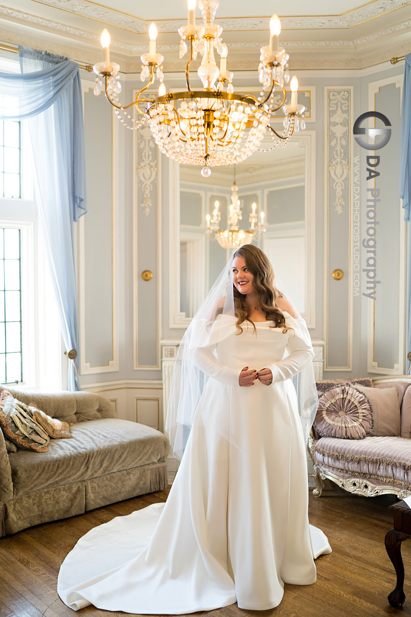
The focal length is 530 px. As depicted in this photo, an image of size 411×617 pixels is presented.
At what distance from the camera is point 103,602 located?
97.7 inches

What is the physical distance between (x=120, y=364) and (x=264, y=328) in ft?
8.35

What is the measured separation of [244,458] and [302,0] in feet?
11.2

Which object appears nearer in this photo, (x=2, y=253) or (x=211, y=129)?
(x=211, y=129)

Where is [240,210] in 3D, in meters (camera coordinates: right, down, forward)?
(0.33, -0.93, 5.05)

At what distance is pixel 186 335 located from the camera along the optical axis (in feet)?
9.43

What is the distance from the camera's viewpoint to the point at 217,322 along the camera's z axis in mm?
2715

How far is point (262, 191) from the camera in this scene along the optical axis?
501 cm

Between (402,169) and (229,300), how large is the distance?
2.50 m

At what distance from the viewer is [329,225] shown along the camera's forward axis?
4844 millimetres

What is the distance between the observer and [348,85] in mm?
4770

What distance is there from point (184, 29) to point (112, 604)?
2.66 meters

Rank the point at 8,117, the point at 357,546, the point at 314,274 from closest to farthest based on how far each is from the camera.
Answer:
the point at 357,546, the point at 8,117, the point at 314,274

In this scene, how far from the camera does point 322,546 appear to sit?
120 inches

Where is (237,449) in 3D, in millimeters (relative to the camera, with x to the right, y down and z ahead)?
(156, 691, 2604)

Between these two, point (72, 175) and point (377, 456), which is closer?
point (377, 456)

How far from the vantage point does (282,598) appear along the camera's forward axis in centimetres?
253

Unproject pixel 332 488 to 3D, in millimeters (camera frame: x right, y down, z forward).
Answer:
(999, 1414, 4176)

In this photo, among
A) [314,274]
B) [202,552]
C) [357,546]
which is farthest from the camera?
[314,274]

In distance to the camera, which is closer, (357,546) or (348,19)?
(357,546)

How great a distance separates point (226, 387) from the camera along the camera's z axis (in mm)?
2672

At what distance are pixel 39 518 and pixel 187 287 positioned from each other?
239 cm

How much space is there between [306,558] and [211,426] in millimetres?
826
